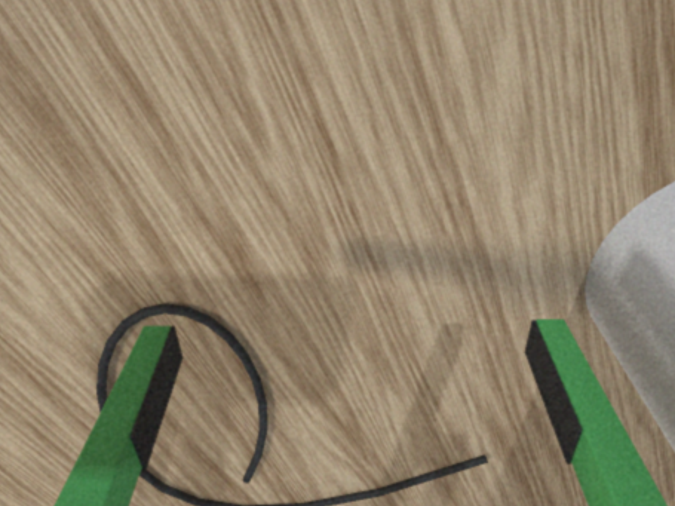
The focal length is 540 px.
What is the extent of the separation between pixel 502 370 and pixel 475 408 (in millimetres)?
22

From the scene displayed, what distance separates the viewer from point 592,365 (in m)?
0.193

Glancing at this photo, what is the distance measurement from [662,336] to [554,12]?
8.2 cm

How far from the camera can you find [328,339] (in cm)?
18.0

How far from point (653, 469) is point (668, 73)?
180mm

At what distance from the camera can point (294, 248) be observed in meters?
0.158

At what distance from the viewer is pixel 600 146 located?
0.465 feet

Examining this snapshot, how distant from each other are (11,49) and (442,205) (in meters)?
0.113

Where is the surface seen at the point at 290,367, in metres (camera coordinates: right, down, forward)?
(-0.016, 0.039, 0.187)

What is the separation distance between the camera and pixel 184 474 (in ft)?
0.728

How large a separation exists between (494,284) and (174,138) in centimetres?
10.4

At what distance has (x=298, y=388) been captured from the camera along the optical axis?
0.636 ft

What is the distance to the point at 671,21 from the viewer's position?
12.3 cm

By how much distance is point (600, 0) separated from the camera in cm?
12.0

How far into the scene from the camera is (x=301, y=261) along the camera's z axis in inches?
6.32

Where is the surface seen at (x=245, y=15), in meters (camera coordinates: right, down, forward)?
(-0.021, -0.053, 0.119)

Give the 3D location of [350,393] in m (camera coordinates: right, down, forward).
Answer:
(0.005, 0.051, 0.197)
